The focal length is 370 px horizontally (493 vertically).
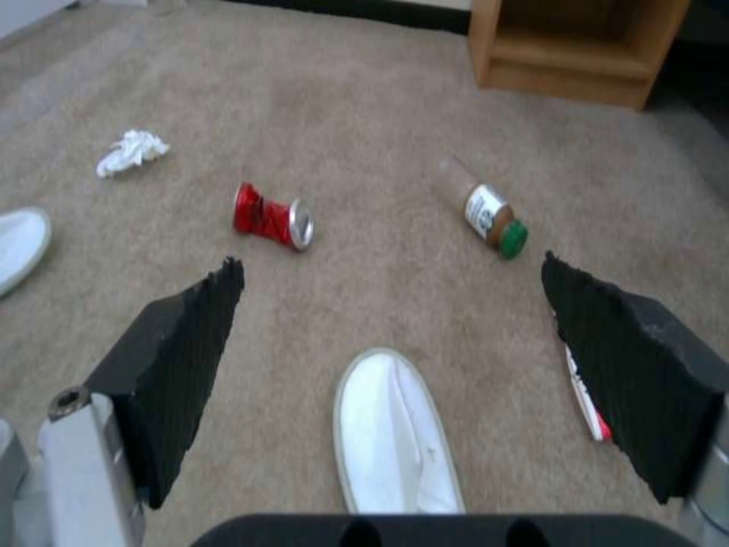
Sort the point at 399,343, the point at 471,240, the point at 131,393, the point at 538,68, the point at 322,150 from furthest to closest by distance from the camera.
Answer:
1. the point at 538,68
2. the point at 322,150
3. the point at 471,240
4. the point at 399,343
5. the point at 131,393

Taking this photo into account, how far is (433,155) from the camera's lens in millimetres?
707

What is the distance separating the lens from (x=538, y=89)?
0.902 metres

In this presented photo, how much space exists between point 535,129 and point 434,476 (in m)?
0.669

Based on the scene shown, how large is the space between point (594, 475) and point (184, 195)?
61.5cm

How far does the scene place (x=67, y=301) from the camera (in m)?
0.454

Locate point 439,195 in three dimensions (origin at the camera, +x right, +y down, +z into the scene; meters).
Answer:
(0.127, -0.102, 0.633)

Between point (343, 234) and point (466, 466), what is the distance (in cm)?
30.0

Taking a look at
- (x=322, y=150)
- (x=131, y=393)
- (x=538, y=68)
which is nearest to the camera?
(x=131, y=393)

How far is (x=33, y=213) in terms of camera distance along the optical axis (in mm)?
493

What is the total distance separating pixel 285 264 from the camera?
0.516 meters

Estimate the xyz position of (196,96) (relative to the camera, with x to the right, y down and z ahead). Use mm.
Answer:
(-360, -288, 788)

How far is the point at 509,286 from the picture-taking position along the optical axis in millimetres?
518

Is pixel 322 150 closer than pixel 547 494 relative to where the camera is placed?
No

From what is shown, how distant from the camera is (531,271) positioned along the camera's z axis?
540 millimetres

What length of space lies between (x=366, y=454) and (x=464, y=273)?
0.862 feet

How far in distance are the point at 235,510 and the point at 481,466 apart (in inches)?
9.33

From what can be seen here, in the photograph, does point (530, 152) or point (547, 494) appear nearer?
point (547, 494)

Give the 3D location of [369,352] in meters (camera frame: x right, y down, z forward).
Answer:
(0.005, 0.064, 0.411)

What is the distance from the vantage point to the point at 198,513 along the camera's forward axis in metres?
0.330

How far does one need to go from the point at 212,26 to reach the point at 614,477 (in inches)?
45.89

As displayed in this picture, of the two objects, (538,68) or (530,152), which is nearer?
(530,152)

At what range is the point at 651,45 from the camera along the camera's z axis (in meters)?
0.858
